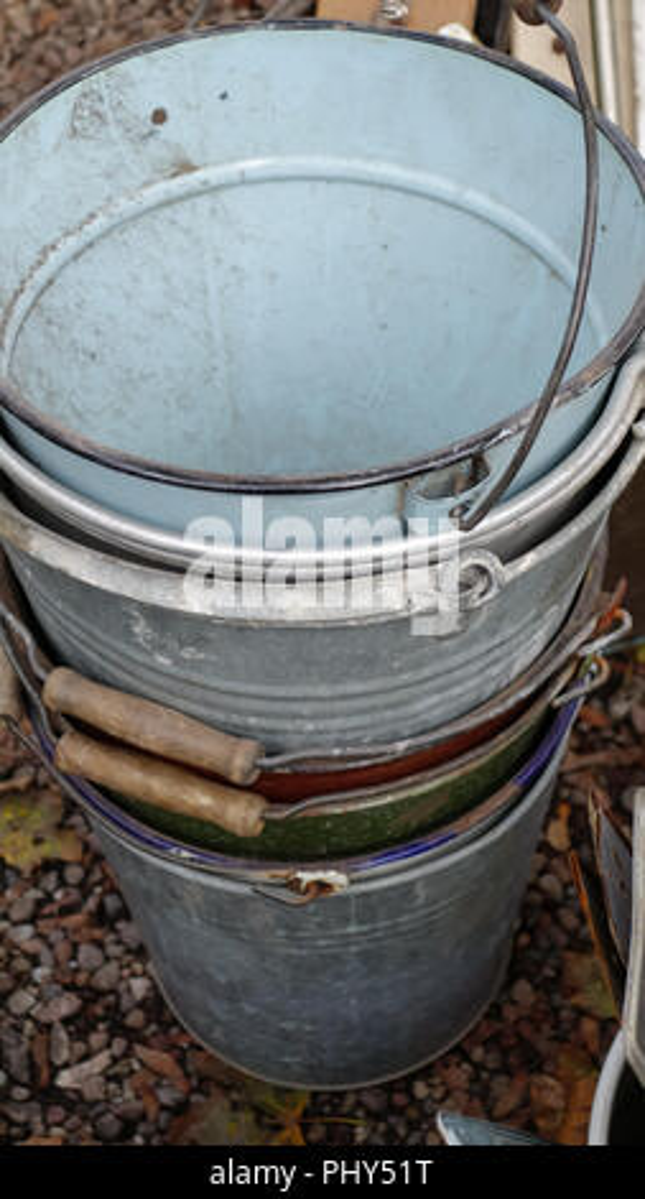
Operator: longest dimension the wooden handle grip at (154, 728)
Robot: 4.4 inches
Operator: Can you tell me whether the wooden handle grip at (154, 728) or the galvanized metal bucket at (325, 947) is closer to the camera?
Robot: the wooden handle grip
